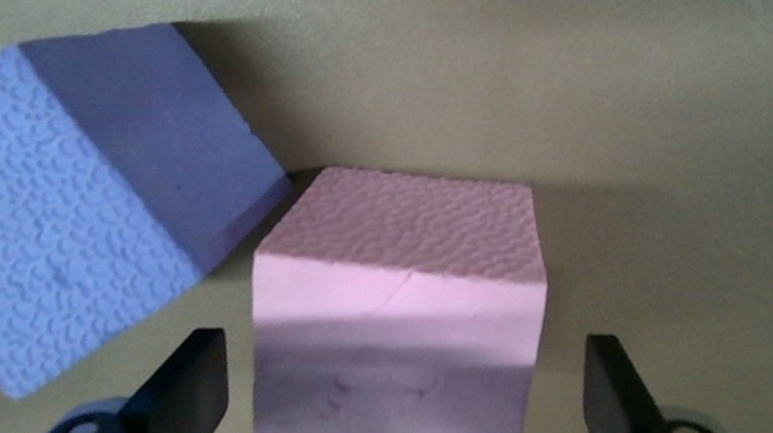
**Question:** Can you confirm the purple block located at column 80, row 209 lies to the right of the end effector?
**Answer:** no

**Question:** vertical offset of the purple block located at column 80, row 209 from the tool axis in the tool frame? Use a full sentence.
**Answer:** Viewed through the wrist-mounted camera, the purple block located at column 80, row 209 is displaced vertically from the gripper's boresight by 0.051 meters up.

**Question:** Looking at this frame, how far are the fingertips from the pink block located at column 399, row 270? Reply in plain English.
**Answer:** Straight-line range from the fingertips to the pink block located at column 399, row 270: 0.055 meters.

